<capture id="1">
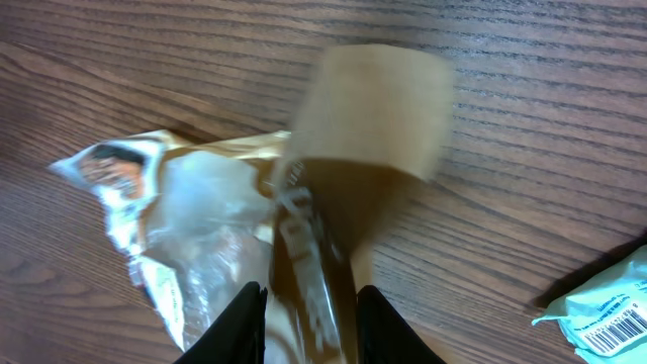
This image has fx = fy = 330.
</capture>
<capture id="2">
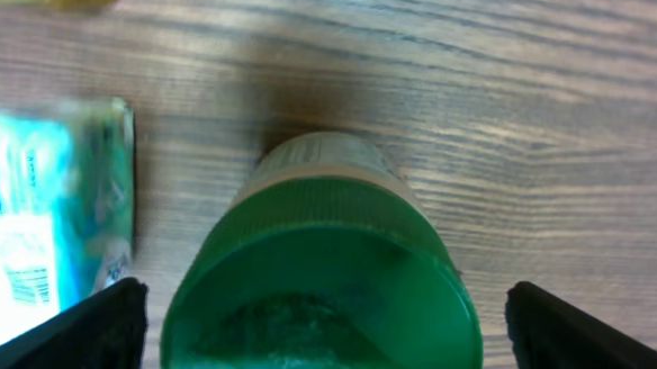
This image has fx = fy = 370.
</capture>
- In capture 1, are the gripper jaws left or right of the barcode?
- Left.
